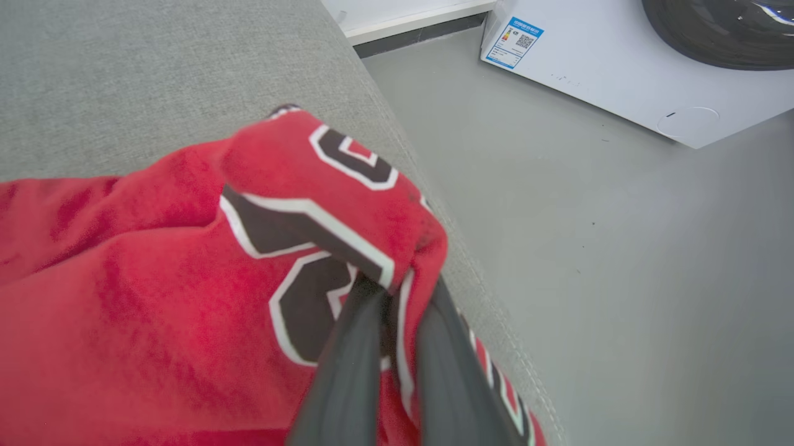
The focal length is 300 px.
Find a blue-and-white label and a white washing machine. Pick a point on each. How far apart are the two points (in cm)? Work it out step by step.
Blue-and-white label: at (519, 36), depth ≈ 65.8 cm
White washing machine: at (701, 84), depth ≈ 66.7 cm
Gap across the image ≈ 44.9 cm
Depth gap = 66.7 − 65.8 = 0.9 cm
Straight-line distance = √(gap across the image² + depth gap²) = √(44.9² + 0.9²) = 44.9 cm
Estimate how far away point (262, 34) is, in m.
0.197
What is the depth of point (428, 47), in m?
0.746
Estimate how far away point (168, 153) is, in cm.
15.3
